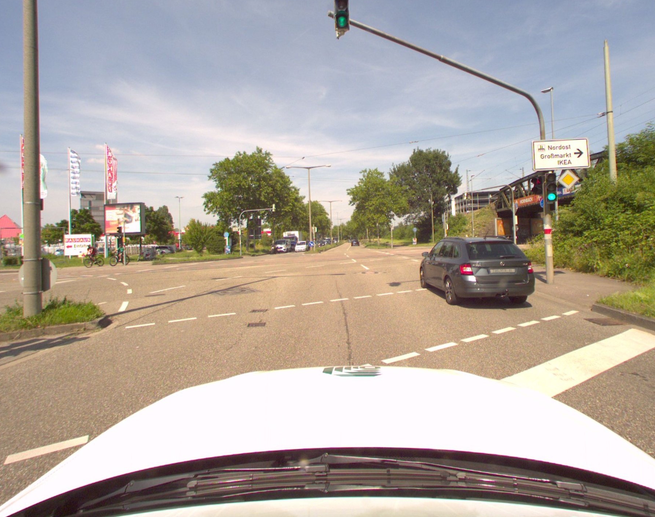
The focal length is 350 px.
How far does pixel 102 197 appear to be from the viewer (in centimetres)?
3683

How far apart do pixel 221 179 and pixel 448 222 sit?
118 ft

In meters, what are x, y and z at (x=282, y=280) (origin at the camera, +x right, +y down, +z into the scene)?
(-1.59, 0.75, 12.79)

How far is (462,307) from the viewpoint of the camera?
7203 mm

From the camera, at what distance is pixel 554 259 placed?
46.4 ft

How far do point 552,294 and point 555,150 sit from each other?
4.12m

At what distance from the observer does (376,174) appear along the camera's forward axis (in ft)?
182

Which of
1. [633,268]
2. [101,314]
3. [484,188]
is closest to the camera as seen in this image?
[101,314]

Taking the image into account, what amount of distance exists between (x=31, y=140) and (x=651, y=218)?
15377 millimetres

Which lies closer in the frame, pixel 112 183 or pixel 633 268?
pixel 633 268

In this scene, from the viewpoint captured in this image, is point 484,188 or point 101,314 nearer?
point 101,314

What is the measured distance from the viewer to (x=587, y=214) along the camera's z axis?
44.3 feet

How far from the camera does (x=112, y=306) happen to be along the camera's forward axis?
340 inches

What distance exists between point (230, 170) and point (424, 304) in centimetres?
4095

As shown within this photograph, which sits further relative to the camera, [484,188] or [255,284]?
[484,188]

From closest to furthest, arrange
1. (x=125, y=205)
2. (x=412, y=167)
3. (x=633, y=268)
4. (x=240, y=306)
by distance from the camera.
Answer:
(x=240, y=306) → (x=633, y=268) → (x=125, y=205) → (x=412, y=167)

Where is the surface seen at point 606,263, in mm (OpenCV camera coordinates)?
(9290, 173, 11327)

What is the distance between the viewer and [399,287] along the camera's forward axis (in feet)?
33.4

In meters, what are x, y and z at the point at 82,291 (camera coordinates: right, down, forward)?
(-7.89, 1.03, 12.00)

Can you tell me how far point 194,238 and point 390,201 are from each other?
2935 centimetres

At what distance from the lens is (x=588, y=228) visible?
525 inches

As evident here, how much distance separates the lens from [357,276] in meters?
13.4

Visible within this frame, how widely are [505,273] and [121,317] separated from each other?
765cm
